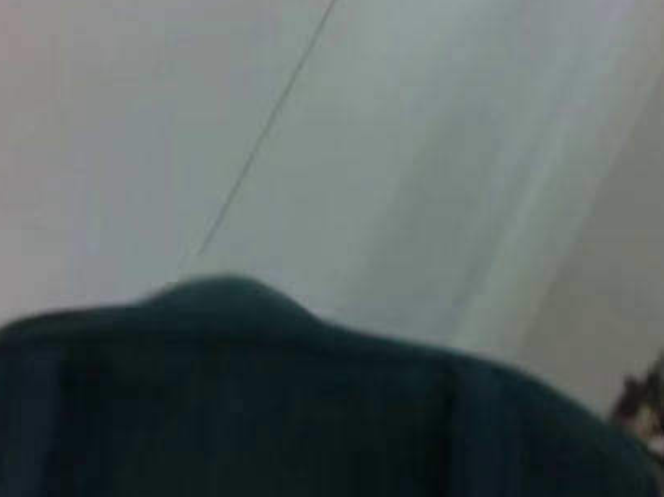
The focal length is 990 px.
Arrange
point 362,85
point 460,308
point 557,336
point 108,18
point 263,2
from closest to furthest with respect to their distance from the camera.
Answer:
1. point 108,18
2. point 263,2
3. point 362,85
4. point 460,308
5. point 557,336

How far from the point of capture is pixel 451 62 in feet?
3.158

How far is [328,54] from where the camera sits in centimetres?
77.1

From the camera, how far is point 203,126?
678mm

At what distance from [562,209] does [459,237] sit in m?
0.394

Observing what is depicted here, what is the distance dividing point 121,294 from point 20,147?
164 mm

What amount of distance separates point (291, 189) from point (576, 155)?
78.0 cm

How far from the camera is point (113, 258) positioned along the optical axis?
66.3 cm

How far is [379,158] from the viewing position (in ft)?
3.045

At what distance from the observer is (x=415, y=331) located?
1228 mm

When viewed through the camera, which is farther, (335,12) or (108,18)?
(335,12)

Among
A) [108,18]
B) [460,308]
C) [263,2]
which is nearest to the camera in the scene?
[108,18]

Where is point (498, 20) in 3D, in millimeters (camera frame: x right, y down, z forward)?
(170, -234, 1009)

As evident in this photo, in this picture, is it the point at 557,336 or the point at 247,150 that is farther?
the point at 557,336

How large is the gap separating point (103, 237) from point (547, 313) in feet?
3.725

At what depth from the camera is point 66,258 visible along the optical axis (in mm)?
623

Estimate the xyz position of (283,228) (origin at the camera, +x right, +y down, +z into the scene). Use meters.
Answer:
(-0.041, -0.017, 0.837)

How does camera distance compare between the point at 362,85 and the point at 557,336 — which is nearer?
the point at 362,85

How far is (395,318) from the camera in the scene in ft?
3.780

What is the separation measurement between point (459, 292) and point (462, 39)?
438 millimetres

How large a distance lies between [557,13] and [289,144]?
496mm

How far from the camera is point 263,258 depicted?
2.719 feet

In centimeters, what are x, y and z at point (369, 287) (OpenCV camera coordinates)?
(4.0, 4.1, 104.6)
